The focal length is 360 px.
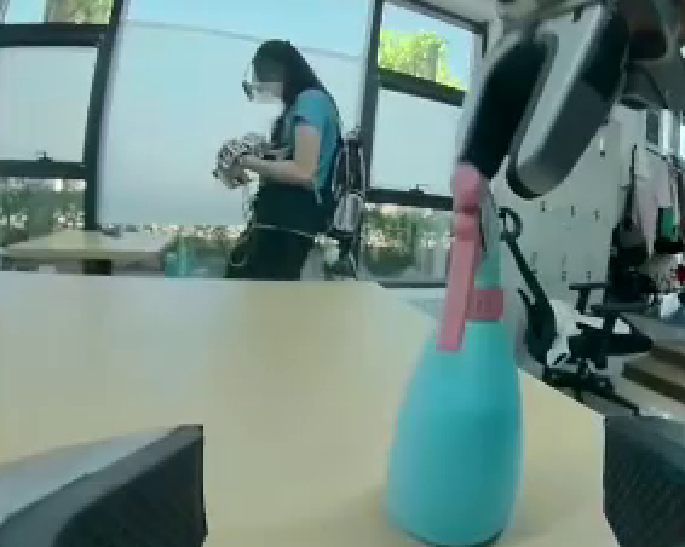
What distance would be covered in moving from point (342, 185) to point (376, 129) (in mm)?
1258

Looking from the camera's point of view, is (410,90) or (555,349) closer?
(555,349)

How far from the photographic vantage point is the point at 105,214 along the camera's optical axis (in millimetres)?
2047

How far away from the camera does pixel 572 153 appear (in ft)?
0.431

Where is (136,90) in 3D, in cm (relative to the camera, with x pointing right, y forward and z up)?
(-126.2, 194.5, 106.4)

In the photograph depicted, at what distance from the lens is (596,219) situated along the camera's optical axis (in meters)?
2.150

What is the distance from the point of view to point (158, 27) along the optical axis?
189.2cm

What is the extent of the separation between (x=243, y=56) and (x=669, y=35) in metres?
2.445

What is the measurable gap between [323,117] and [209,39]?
141.7 cm

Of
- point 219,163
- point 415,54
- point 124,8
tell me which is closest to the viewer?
point 219,163

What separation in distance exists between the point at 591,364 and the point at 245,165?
172.6cm

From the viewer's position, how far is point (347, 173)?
4.326ft

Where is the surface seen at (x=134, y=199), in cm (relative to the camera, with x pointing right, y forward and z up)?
(-126.3, 208.0, 42.7)

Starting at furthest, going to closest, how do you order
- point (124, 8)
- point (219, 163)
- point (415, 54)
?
point (415, 54) > point (124, 8) > point (219, 163)

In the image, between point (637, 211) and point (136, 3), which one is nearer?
point (136, 3)

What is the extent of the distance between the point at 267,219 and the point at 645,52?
1.252 metres

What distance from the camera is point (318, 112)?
1208mm

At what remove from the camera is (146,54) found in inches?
75.24

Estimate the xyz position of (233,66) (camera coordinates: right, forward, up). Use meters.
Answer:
(-0.709, 2.069, 1.270)

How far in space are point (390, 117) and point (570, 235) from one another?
4.830 ft

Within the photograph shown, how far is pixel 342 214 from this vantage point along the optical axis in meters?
1.327

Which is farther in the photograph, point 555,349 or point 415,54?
point 415,54

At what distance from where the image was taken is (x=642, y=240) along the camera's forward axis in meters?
2.568
